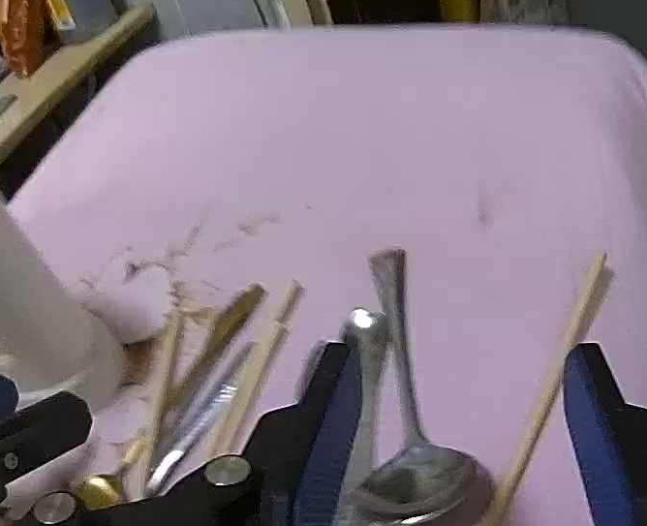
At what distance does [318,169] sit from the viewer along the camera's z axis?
357mm

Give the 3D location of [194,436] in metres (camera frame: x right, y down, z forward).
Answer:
(-0.060, 0.077, 0.255)

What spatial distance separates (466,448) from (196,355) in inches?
5.69

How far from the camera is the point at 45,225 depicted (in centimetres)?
42.7

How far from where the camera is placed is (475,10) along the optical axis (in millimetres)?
1643

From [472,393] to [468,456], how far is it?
2.9 centimetres

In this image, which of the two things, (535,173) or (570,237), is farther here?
(535,173)

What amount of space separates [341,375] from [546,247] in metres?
0.173

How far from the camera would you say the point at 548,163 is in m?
0.294

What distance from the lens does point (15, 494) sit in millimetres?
255

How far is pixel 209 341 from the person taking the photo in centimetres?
29.3

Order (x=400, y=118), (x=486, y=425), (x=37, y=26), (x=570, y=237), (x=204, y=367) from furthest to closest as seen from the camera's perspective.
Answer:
(x=37, y=26), (x=400, y=118), (x=204, y=367), (x=570, y=237), (x=486, y=425)

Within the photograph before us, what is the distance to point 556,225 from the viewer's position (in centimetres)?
26.1

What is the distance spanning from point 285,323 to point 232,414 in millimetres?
52

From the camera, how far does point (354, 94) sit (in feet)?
1.338

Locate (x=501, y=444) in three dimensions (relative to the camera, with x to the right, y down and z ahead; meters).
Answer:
(0.060, 0.065, 0.197)

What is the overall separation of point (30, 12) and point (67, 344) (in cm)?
69.7

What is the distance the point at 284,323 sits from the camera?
0.925 feet

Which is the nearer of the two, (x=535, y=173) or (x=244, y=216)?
(x=535, y=173)

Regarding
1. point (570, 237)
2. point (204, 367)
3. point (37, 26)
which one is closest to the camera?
point (570, 237)

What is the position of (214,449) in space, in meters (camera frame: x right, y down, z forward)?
(-0.049, 0.079, 0.245)

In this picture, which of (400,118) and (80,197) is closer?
(400,118)

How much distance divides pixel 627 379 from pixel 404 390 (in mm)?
86
